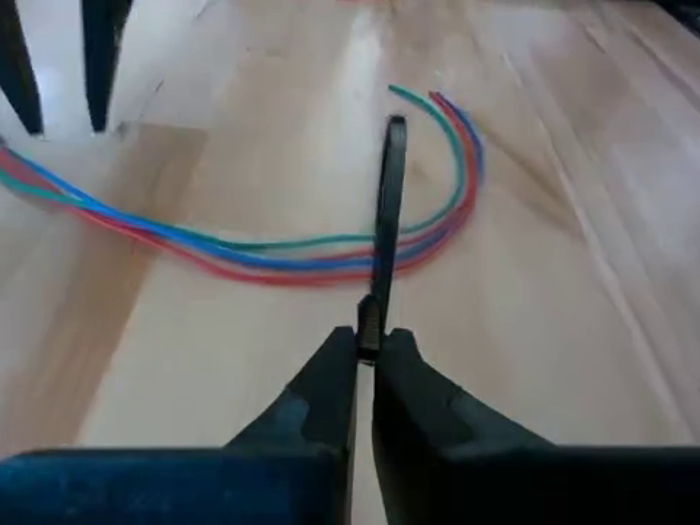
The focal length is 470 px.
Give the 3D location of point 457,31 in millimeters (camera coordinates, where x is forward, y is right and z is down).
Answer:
(386, 85, -186)

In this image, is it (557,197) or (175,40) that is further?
(175,40)

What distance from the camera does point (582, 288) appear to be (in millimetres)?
201

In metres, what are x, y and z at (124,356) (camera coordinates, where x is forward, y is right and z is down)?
(0.147, -0.073, 0.030)

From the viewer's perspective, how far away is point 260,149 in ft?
0.779

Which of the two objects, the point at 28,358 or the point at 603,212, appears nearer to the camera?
the point at 28,358

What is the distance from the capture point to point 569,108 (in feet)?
1.040

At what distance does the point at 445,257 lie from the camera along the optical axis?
0.662ft

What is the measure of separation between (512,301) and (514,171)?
94 mm

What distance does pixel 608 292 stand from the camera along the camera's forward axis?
0.660ft

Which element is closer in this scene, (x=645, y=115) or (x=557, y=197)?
(x=557, y=197)

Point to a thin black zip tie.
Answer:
[390,204]

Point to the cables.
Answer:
(269, 257)

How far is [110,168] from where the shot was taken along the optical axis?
0.690 feet

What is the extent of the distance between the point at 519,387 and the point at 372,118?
172 millimetres

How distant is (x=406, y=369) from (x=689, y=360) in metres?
0.153

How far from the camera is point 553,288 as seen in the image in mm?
199

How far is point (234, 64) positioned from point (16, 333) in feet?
0.706

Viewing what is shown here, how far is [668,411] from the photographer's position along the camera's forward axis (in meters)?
0.165
